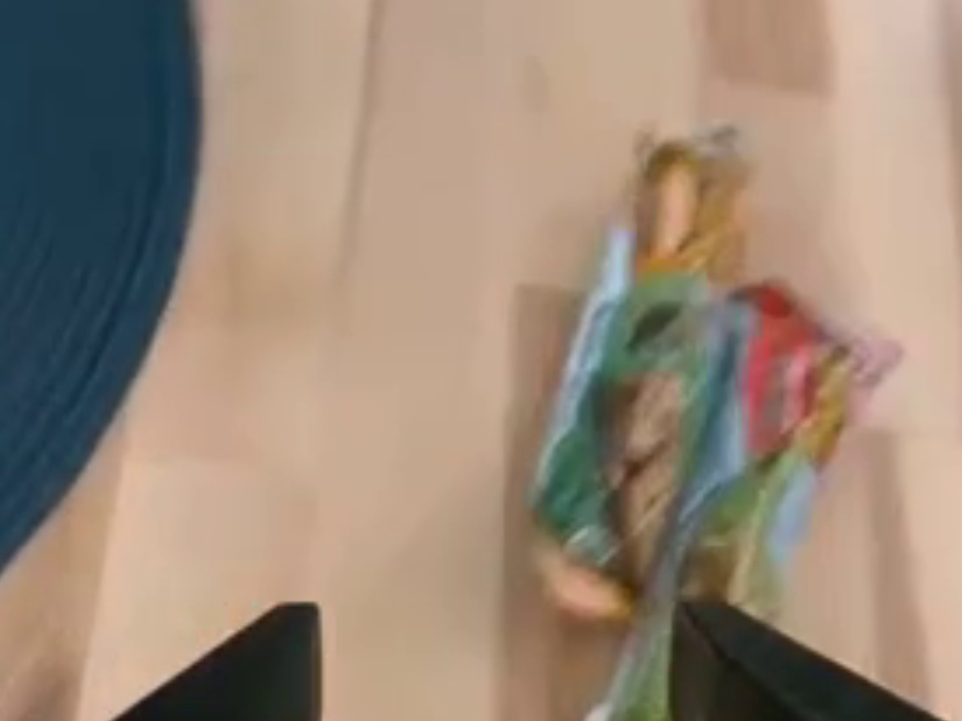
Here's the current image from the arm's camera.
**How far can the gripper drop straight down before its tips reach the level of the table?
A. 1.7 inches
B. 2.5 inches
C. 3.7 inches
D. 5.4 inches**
D

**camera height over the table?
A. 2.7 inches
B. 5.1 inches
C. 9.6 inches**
C

